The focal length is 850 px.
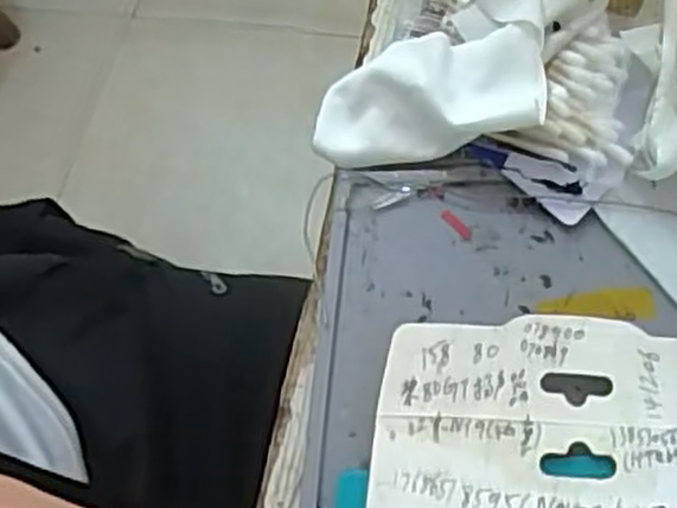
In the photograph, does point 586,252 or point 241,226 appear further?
point 241,226

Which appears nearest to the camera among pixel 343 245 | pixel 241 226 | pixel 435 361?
pixel 435 361

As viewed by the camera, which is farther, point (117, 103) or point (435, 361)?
point (117, 103)

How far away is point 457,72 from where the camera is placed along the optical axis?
29.5 cm

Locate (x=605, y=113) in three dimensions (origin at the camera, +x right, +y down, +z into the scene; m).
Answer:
(0.095, -0.050, 0.291)

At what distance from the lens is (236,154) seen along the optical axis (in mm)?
1173

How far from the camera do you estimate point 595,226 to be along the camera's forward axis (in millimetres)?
285

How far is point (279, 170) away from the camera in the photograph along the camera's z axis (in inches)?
45.36

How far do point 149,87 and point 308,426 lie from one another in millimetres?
1024

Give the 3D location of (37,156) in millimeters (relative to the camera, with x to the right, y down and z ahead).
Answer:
(-411, -145, 1287)

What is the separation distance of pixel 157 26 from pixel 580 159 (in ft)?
3.574

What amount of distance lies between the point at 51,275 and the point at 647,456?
0.387 meters

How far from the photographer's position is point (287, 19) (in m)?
1.268

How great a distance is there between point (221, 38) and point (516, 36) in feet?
3.305

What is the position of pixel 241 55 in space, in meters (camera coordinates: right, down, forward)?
(-0.137, -0.286, 1.236)

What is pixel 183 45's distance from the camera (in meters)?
1.257

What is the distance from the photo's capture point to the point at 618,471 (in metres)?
0.249

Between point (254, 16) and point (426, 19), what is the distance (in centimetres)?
98.0

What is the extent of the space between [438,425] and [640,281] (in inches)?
3.26

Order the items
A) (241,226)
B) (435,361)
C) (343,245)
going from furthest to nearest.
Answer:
(241,226)
(343,245)
(435,361)

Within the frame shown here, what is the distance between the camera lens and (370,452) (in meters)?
0.267

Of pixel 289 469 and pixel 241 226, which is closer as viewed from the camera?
pixel 289 469

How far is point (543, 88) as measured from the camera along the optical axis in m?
0.287
